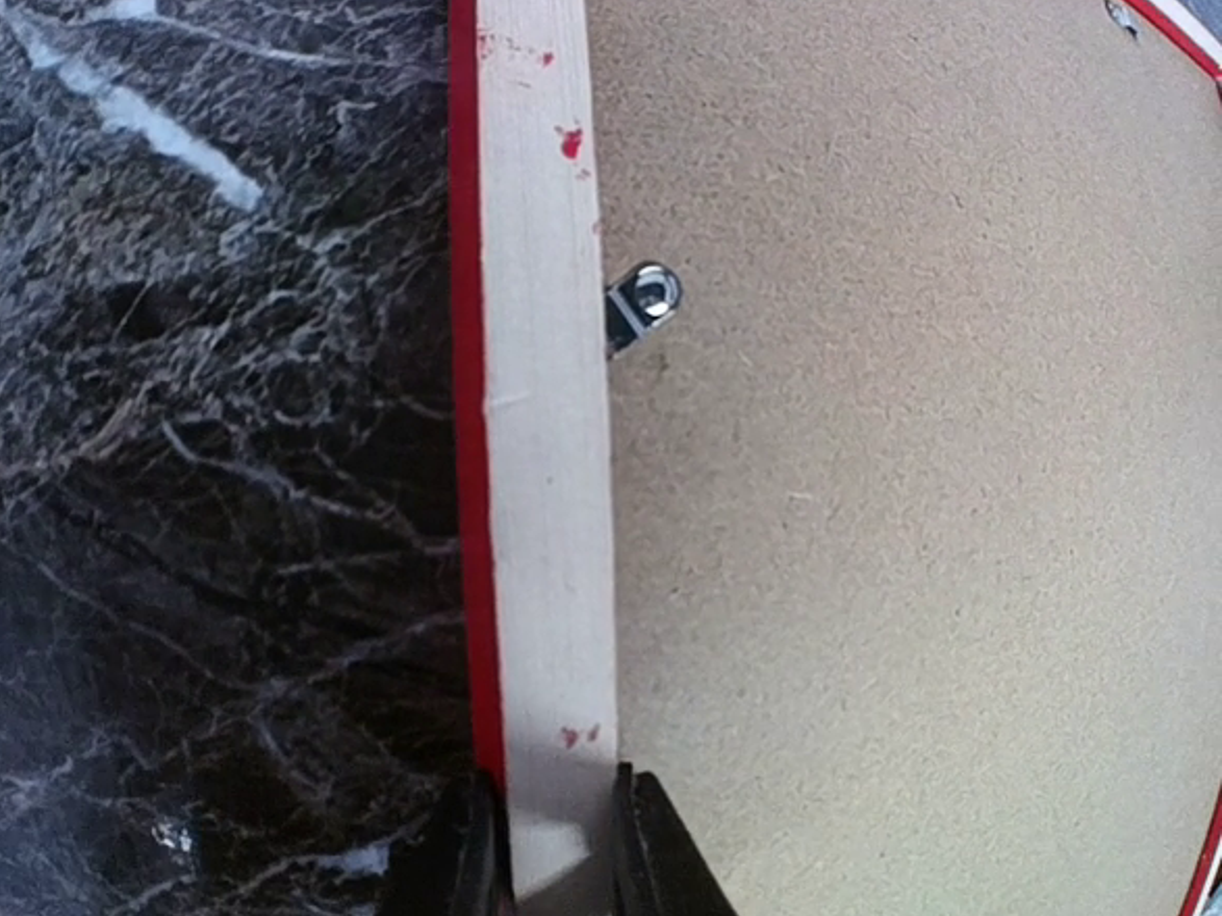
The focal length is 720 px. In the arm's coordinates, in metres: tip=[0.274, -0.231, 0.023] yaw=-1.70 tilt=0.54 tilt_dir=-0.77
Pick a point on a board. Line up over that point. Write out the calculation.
Board: at (889, 506)
Where the gripper would land: (554, 804)
Gap right in the image ≈ 0.066 m
Gap up in the image ≈ 0.039 m
Image right, in the arm's axes = (cos(yaw), sin(yaw)) = (cos(-1.70), sin(-1.70)) = (-0.129, -0.992)
Image up, in the arm's axes = (-sin(yaw), cos(yaw)) = (0.992, -0.129)
Move = gap right × image right + gap up × image up = 0.066 × (-0.129, -0.992) + 0.039 × (0.992, -0.129) = (0.030, -0.071) m
New position = tip + move = (0.274, -0.231) + (0.030, -0.071) = (0.304, -0.302) m
Length of the move = √(0.030² + (-0.071)²) = 0.077 m
Already lined up (within 0.02 m)? 0.077 ≥ 0.02, so no
